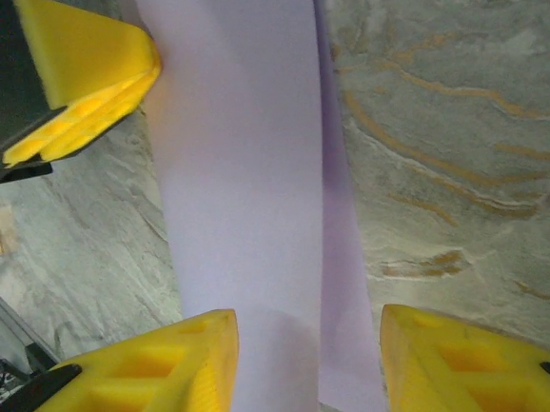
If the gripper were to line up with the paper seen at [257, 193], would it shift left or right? Left.
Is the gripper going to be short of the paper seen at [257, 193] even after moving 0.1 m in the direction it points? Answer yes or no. No.
